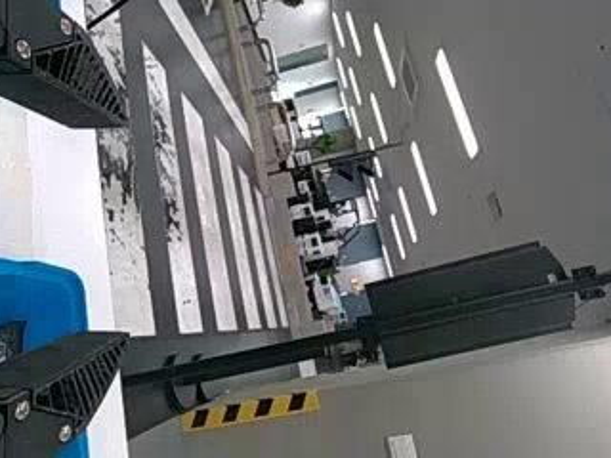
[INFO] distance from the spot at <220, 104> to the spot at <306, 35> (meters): 3.545
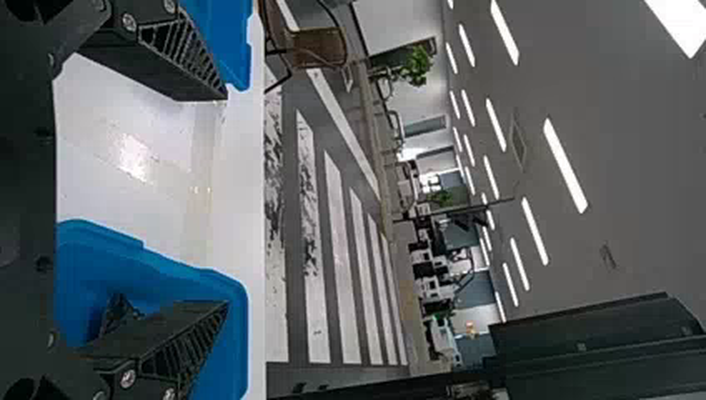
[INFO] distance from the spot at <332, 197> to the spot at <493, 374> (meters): 2.808
